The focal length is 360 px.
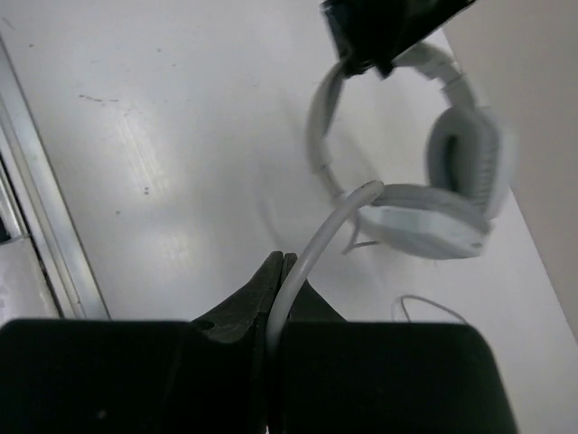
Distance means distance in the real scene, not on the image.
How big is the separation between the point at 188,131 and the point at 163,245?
0.149 m

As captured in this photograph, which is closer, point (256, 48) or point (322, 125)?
point (322, 125)

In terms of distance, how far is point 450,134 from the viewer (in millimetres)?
332

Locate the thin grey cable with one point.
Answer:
(319, 245)

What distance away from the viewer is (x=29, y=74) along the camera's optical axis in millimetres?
398

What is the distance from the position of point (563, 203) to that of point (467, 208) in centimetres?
45.1

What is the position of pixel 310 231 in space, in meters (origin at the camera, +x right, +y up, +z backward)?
(0.018, -0.023, -0.497)

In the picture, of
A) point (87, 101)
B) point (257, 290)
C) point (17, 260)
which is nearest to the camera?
point (257, 290)

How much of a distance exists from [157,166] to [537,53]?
60.2cm

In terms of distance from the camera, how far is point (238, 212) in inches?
18.18

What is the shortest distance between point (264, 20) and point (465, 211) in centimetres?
42.3

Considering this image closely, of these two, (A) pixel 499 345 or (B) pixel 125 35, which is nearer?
(B) pixel 125 35

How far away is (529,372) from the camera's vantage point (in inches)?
23.95

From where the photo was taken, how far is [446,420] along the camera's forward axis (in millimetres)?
29

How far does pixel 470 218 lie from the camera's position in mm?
288

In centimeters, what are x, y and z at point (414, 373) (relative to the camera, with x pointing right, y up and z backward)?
(1.0, -1.4, -3.1)

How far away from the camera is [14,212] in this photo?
0.366 metres

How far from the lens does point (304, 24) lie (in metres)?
0.558
